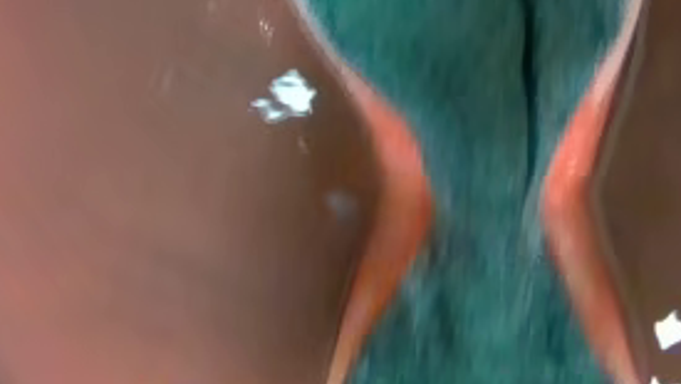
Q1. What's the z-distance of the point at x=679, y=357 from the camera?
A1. 142 mm

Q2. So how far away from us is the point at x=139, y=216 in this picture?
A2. 148 mm

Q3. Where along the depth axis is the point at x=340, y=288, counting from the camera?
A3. 146 mm

